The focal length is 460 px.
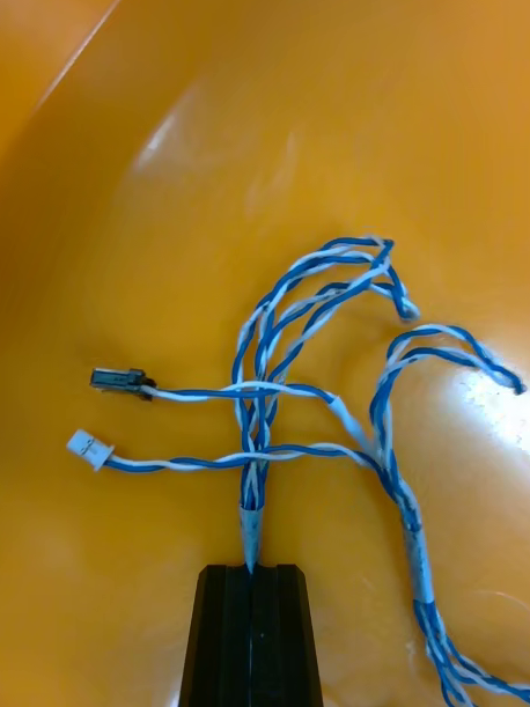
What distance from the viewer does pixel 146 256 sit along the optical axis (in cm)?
9.4

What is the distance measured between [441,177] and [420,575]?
0.09 metres

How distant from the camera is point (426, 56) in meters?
0.09

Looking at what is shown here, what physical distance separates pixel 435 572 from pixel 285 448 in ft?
0.15

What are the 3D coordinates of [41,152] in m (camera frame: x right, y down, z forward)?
(-0.045, -0.040, 0.090)

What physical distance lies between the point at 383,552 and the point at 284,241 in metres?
0.07

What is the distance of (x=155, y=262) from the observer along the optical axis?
94 millimetres

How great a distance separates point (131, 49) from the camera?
8.9 centimetres

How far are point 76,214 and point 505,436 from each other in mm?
103

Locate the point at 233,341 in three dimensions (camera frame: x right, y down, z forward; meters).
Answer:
(-0.007, -0.002, 0.097)

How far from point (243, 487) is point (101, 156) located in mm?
76

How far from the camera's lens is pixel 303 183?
0.307 feet

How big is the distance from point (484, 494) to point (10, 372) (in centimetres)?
10.8

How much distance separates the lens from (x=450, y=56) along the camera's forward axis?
92mm

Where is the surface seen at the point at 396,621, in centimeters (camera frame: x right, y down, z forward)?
(3.1, 6.2, 10.6)

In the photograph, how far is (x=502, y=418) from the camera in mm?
101

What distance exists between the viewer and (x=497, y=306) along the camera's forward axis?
9.8cm

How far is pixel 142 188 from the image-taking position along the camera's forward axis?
0.303 ft
